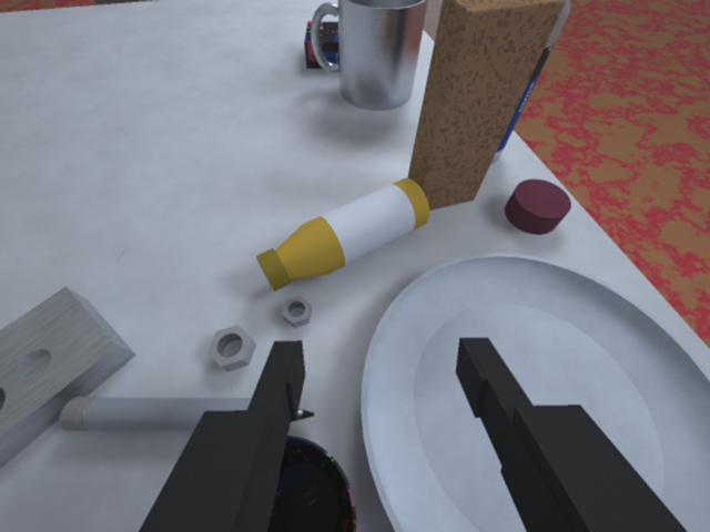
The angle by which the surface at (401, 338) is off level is 22°.
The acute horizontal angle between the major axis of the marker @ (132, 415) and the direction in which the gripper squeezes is 1°.
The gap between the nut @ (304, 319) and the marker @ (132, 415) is 5.1 centimeters.
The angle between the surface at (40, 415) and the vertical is 1°.
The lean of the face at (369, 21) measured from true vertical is 0°.
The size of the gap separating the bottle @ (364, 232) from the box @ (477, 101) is 1.0 centimeters.
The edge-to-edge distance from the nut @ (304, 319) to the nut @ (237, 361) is 2.6 centimeters.
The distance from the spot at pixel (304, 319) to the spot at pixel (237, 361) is 5.1 centimeters.
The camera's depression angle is 57°.
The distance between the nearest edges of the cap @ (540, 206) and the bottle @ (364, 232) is 8.3 centimeters.
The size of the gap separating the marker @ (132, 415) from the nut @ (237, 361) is 1.8 centimeters.
